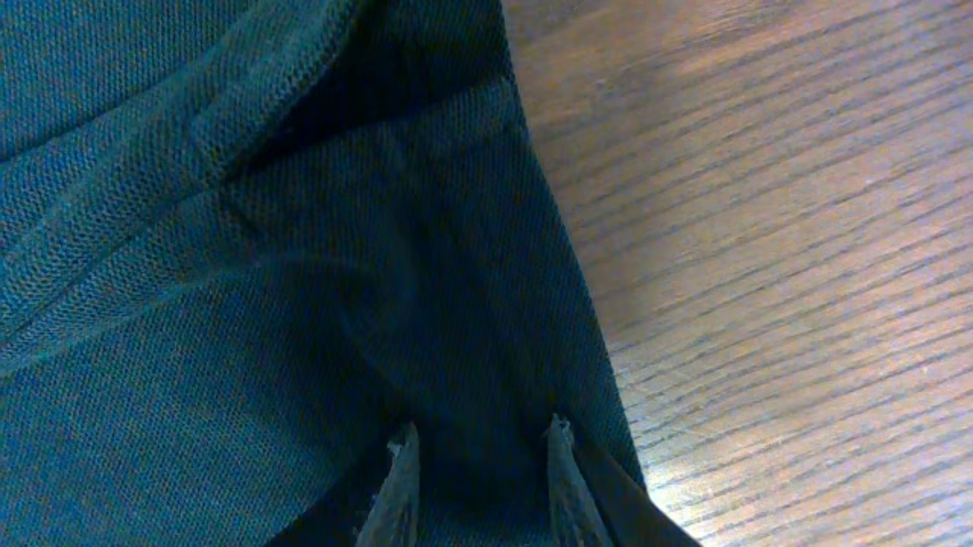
fingertip-to-garment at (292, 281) distance: 2 in
